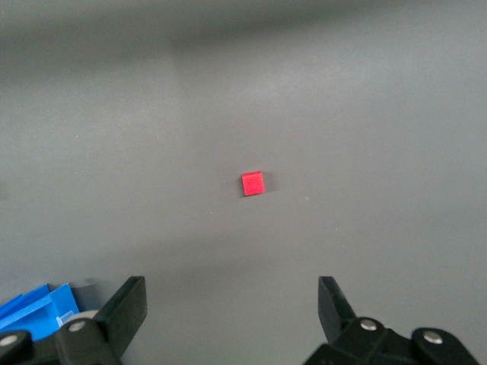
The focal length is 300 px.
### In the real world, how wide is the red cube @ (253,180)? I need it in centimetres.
3.9

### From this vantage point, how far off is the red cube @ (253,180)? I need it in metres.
0.556

